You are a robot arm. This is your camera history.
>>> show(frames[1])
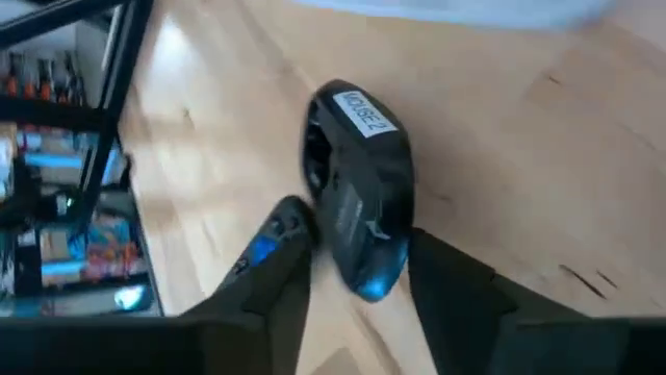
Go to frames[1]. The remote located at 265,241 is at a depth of 20.9 centimetres.
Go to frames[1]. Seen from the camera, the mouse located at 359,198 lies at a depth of 11.9 centimetres.
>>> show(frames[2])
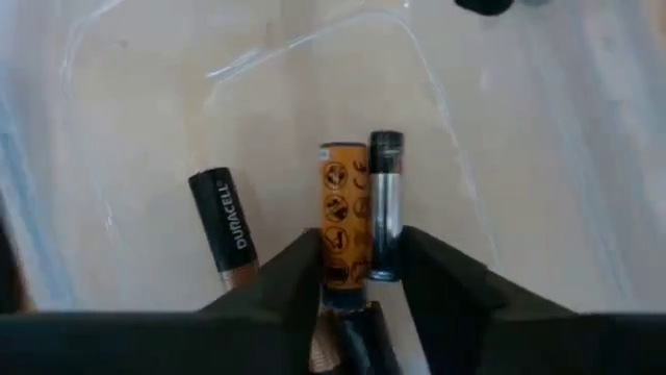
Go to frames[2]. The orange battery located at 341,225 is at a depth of 9.6 centimetres.
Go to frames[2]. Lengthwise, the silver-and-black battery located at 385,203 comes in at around 4.4 centimetres.
